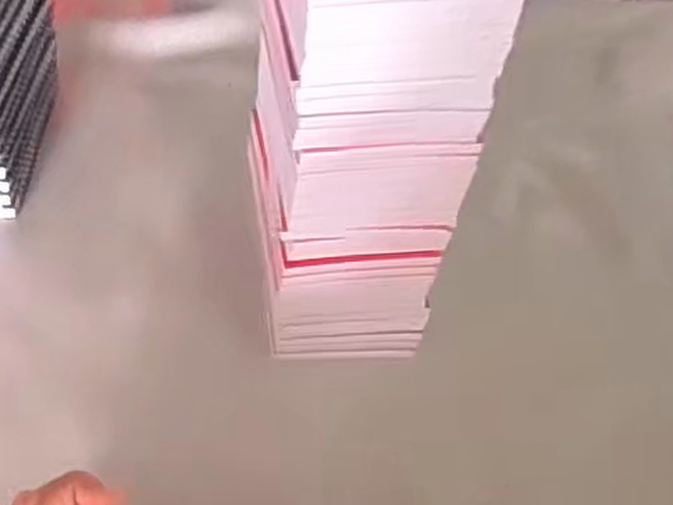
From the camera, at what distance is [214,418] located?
1.436 ft

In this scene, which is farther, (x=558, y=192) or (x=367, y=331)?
(x=558, y=192)

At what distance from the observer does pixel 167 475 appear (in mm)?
408

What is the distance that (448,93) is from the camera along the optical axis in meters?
0.36

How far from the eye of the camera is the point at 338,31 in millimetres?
329

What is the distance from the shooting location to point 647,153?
0.60 metres

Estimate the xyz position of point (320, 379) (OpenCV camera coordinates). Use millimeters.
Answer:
(-11, 73, 470)

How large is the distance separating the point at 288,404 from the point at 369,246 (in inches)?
4.04

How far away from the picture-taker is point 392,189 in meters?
0.40

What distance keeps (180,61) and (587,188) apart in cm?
29.8

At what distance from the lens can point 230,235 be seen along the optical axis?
0.52 meters

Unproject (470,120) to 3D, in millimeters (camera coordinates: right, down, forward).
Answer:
(54, -55, 373)

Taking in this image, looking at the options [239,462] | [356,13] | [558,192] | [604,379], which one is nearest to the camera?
[356,13]

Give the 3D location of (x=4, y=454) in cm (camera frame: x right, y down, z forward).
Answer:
(-16.9, 10.3, 38.9)

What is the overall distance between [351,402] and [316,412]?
0.02 m

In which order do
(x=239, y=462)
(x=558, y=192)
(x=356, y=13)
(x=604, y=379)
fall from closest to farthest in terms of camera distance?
(x=356, y=13) < (x=239, y=462) < (x=604, y=379) < (x=558, y=192)

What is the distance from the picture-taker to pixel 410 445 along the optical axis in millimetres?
464

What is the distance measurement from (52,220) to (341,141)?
23.6 cm

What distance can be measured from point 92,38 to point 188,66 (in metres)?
0.09

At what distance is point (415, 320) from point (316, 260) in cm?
7.4

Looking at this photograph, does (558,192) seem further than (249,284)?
Yes

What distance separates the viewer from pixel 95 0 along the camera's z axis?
2.314 ft

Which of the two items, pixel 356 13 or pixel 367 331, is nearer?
pixel 356 13
